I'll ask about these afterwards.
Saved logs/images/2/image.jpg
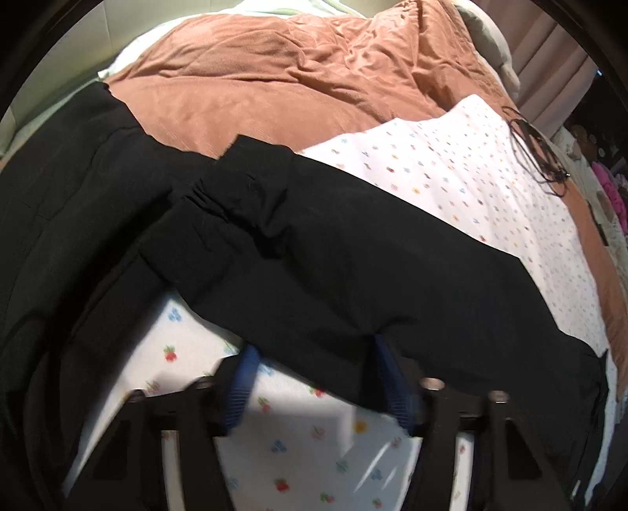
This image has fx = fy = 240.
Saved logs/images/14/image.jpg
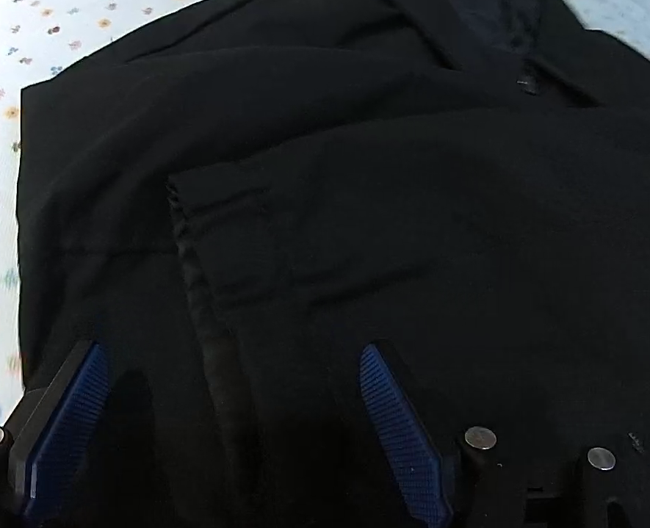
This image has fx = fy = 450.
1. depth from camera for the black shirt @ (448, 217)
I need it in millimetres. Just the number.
167
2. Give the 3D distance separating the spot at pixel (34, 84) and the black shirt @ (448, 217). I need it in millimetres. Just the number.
201
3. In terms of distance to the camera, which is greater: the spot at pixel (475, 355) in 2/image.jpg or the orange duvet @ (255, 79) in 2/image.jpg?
orange duvet @ (255, 79) in 2/image.jpg
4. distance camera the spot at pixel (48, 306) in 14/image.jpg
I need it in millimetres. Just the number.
127
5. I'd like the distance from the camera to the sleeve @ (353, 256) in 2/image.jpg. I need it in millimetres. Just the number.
124
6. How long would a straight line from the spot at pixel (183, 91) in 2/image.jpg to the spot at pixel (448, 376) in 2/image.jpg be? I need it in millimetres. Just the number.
364
